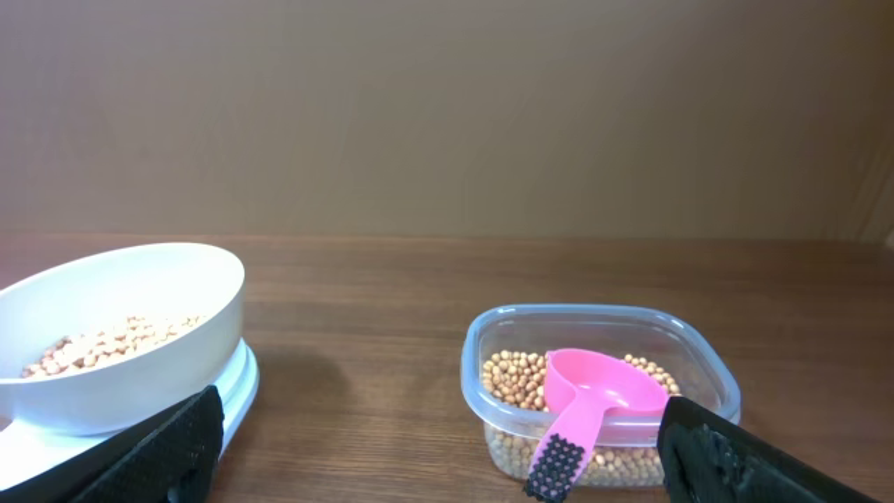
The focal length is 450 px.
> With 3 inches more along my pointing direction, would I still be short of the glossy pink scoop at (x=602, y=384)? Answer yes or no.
yes
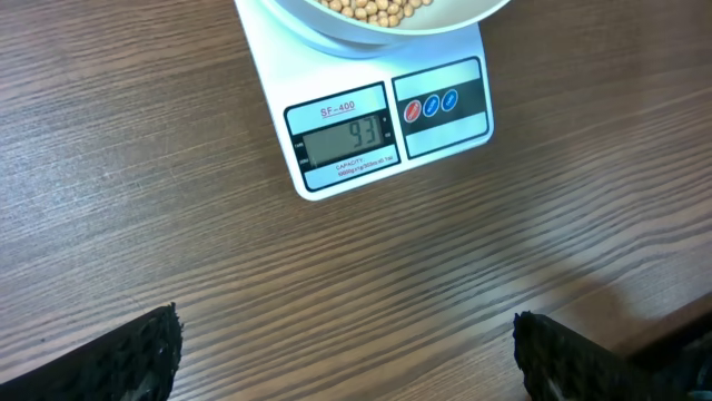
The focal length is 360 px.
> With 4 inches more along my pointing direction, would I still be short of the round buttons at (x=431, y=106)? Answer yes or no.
yes
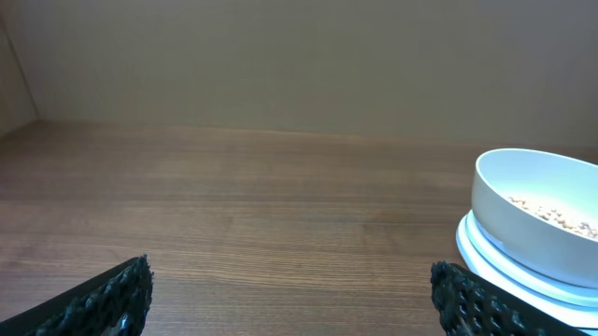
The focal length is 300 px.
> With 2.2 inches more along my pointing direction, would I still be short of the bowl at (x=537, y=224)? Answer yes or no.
yes
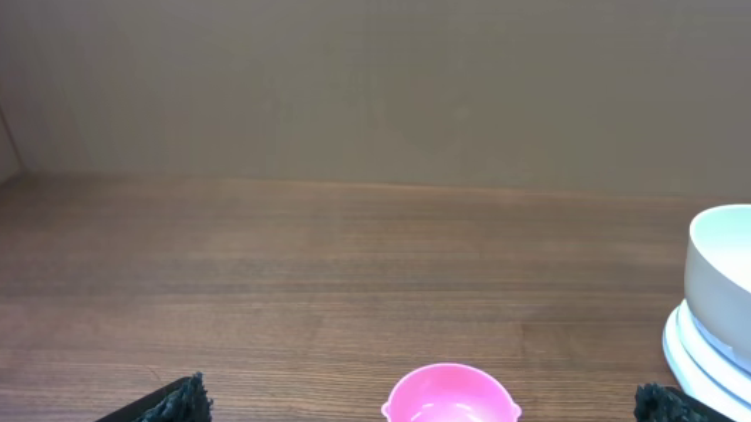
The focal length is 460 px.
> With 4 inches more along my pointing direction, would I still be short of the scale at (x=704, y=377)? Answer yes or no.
yes
